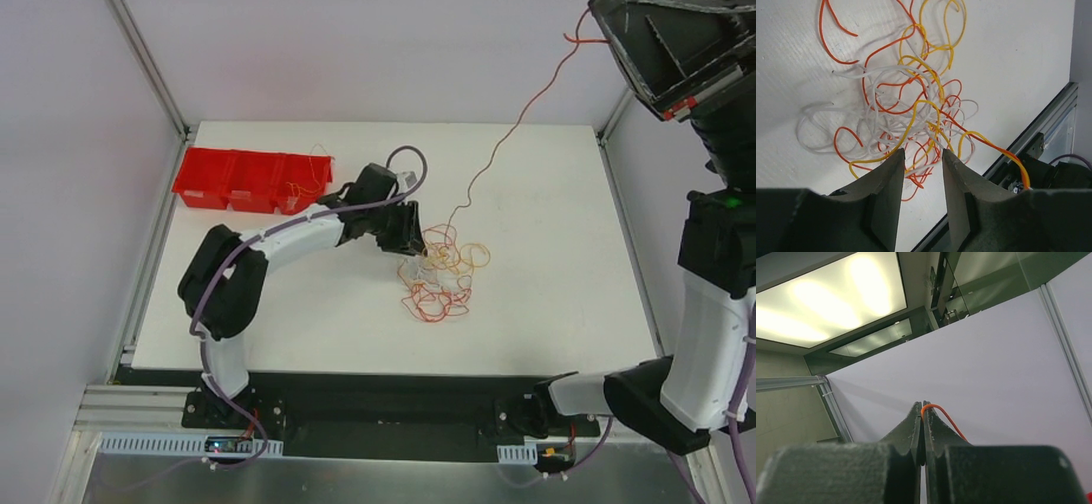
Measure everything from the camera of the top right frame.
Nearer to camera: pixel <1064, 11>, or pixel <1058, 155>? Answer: pixel <1064, 11>
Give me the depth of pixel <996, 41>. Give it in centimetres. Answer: 30.4
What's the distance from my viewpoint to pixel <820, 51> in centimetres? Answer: 16.9
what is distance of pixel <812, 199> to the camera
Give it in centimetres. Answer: 3.8
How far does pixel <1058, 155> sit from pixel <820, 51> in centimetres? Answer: 69.9
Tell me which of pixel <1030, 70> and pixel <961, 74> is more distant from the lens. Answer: pixel <1030, 70>
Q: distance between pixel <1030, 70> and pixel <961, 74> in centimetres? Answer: 19.5
